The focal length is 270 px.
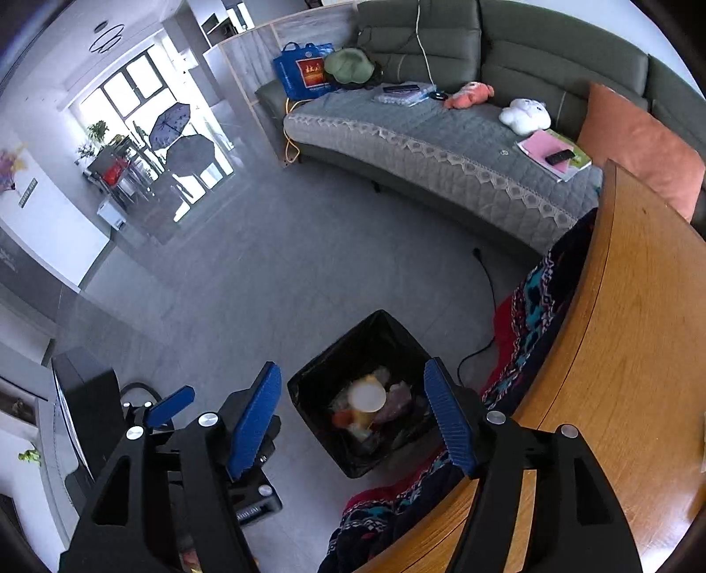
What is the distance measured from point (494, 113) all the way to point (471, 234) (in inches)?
21.13

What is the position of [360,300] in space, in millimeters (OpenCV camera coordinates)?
(29, 14, 1033)

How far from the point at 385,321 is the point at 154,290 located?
1548 millimetres

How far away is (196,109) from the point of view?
2956mm

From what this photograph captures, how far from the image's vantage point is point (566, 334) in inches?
6.92

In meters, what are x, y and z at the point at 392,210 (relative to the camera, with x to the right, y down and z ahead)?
(0.184, -0.405, 1.214)

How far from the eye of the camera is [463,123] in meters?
0.762

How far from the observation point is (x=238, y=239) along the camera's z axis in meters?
1.399

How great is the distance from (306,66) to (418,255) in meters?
1.174

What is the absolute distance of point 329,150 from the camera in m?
1.114

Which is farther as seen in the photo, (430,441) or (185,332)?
(185,332)

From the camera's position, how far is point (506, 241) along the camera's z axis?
2.444ft

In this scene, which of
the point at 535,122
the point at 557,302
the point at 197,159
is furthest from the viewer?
the point at 197,159

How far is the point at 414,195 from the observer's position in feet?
3.130

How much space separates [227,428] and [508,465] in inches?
3.28

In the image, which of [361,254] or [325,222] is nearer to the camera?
[361,254]

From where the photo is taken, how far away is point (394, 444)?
591 mm

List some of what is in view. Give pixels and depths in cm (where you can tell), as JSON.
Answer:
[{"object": "wooden table", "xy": [627, 335]}, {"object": "grey-green sofa", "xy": [441, 146], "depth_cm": 72.1}, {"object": "cup", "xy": [366, 399]}, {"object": "bin", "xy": [318, 375], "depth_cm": 74.5}]
